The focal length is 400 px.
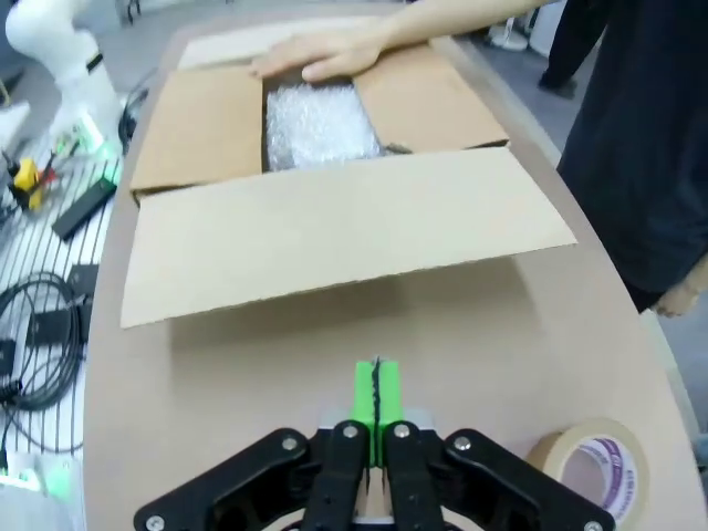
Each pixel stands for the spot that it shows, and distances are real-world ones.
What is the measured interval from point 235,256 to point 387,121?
0.676ft

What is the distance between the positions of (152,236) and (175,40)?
0.685 m

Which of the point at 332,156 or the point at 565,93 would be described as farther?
the point at 565,93

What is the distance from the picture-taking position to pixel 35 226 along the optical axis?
608 millimetres

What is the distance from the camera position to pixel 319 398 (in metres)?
0.325

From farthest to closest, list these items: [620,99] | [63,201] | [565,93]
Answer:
1. [565,93]
2. [63,201]
3. [620,99]

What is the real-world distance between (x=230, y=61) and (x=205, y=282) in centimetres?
35.6

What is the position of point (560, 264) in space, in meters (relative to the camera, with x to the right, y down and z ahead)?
(0.230, -0.013, 0.406)

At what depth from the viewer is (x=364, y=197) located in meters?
0.298

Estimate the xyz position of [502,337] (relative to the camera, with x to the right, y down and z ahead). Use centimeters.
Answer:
(14.0, 5.9, 35.9)

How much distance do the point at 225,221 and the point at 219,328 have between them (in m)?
0.120

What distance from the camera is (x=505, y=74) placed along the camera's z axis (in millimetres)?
2304

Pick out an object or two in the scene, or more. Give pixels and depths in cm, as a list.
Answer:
- cardboard box (333,232): 27.6 cm

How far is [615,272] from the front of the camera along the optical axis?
1.319 ft

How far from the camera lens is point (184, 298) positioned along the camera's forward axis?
0.801 ft

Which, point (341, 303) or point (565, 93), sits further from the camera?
point (565, 93)

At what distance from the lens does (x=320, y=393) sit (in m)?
0.328

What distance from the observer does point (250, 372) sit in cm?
33.6
